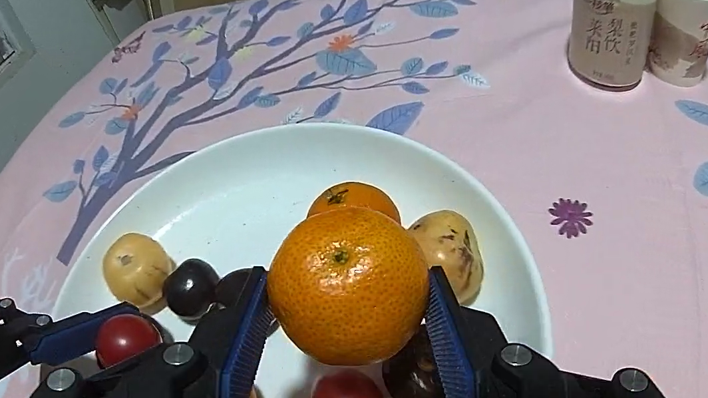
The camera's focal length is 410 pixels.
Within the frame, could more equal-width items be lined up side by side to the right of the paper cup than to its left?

no

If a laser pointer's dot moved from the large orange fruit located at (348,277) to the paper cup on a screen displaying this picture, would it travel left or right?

right

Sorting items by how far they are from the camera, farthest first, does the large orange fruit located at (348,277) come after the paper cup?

yes

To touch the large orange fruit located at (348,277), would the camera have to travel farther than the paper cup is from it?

no

